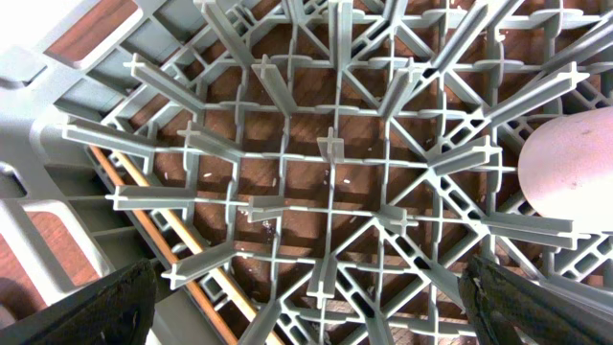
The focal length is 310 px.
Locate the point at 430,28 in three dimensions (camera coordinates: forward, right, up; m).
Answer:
(0.241, 0.099, 0.111)

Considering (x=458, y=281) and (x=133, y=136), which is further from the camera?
(x=133, y=136)

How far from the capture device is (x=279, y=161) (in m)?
0.25

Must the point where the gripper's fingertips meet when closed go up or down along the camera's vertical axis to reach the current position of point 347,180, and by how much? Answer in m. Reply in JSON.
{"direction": "up", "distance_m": 0.027}

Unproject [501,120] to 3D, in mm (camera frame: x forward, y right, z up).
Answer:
(213, 137, 35)

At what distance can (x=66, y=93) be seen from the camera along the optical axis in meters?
0.23

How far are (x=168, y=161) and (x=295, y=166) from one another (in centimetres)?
11.0

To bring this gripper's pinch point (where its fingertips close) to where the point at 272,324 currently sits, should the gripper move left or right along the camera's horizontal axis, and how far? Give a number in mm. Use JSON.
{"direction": "left", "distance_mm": 20}

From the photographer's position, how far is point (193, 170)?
0.833ft

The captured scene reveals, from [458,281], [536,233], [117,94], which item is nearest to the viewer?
[536,233]

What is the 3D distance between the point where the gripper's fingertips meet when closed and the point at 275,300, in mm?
146

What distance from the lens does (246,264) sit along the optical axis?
248 millimetres

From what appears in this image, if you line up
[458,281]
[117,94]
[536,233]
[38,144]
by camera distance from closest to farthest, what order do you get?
[536,233]
[458,281]
[38,144]
[117,94]

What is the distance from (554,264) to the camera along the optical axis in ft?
0.68

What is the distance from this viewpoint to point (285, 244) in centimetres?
24.6

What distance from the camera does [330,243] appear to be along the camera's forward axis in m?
0.24

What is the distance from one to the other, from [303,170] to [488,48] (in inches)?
6.52

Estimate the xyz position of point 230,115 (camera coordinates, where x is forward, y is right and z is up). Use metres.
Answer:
(0.259, -0.061, 0.046)

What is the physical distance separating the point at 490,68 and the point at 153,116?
26.2cm

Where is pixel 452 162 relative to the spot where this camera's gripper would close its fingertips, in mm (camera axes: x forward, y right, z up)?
(98, 93, 40)

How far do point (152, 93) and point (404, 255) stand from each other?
24.1cm

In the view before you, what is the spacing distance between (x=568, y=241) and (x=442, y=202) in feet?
0.25

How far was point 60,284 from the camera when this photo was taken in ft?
0.53

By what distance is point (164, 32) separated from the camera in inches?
9.34

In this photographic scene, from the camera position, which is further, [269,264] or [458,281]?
[269,264]

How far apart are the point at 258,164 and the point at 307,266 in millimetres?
90

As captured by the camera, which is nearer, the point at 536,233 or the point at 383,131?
the point at 536,233
